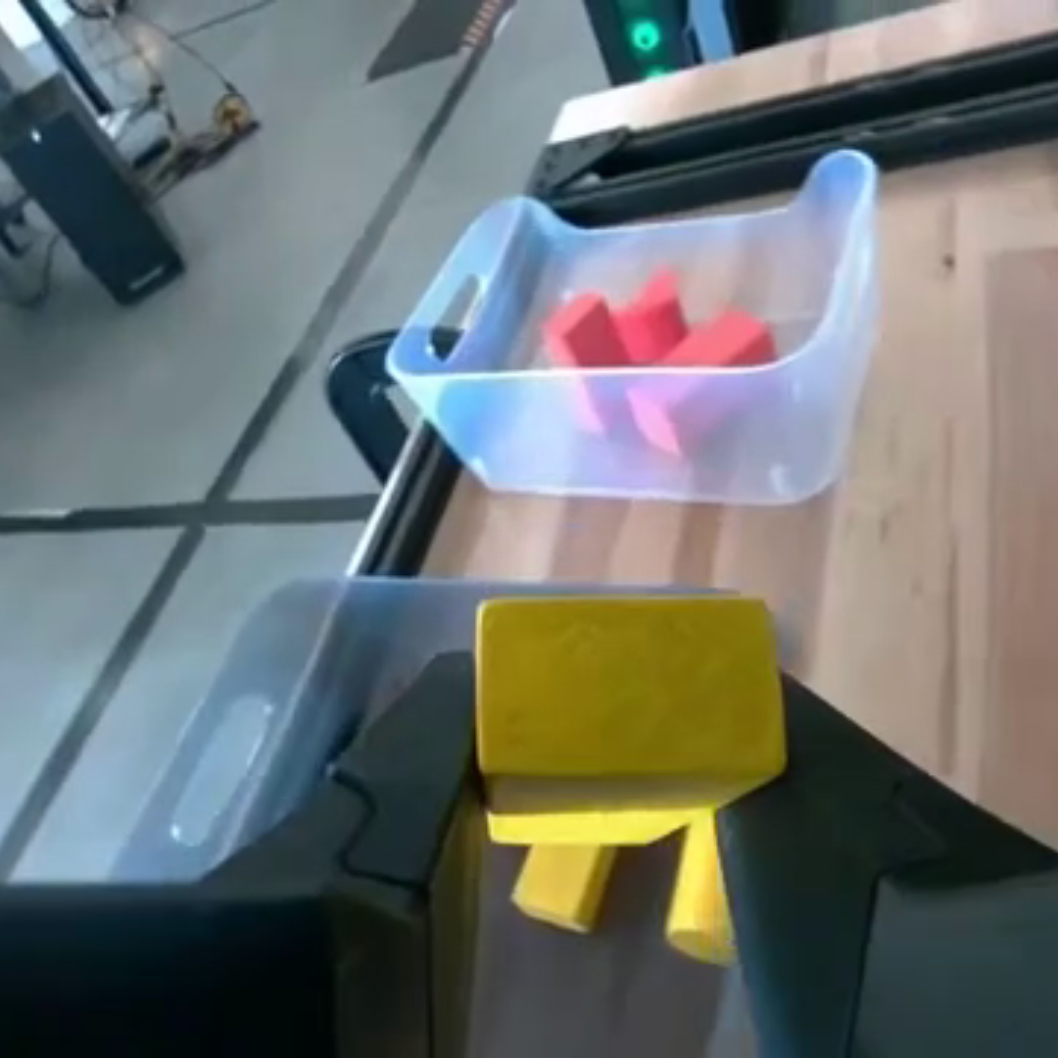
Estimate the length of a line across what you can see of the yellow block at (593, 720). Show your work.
True span ≈ 2.6 cm
Opposite edges: (477, 720), (783, 720)
Span in the image = 783 - 477 = 306 px
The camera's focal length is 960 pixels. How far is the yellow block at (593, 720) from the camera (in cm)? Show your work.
Distance from the camera = focal length × true span / span in the image = 960 × 2.6 / 306 = 8.2 cm
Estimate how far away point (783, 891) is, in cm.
8.4
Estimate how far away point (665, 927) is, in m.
0.296
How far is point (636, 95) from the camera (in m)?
0.685
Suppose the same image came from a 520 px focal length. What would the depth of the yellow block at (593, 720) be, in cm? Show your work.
Distance from the camera = focal length × true span / span in the image = 520 × 2.6 / 306 = 4.4 cm
